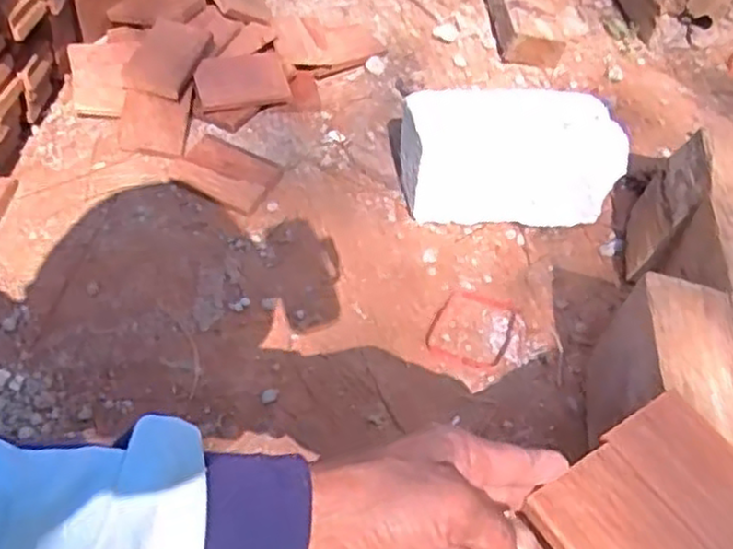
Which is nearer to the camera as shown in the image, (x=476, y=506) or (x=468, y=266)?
(x=476, y=506)

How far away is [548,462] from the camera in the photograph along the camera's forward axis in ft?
1.196

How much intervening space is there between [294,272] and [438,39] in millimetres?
518

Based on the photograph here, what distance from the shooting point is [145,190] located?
2.346 feet

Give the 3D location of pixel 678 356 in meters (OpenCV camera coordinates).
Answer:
(0.197, 0.052, 0.461)

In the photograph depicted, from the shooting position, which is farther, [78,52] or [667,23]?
[667,23]

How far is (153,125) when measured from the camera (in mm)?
763

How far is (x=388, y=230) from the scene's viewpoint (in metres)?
0.710

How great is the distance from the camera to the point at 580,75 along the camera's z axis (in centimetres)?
98.8

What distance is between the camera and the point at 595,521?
36.2 cm

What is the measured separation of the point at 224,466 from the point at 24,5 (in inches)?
24.32

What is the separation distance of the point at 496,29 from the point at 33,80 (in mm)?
621

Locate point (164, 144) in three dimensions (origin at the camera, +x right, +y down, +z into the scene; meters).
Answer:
(-0.210, -0.135, 0.758)

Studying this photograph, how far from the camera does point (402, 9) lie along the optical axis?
1.075 m

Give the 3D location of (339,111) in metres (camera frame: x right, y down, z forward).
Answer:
(-0.032, -0.192, 0.861)

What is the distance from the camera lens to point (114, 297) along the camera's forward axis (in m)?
0.633

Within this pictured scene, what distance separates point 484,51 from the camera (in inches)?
39.81

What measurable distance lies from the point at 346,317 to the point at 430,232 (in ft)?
0.447

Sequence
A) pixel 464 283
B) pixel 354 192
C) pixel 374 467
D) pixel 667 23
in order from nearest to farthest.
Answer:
pixel 374 467, pixel 464 283, pixel 354 192, pixel 667 23

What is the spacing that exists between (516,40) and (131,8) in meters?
0.483

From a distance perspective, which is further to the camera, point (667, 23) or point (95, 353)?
point (667, 23)

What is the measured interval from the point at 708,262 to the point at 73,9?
697 mm

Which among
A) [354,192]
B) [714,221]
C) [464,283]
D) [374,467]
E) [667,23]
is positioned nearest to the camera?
[374,467]
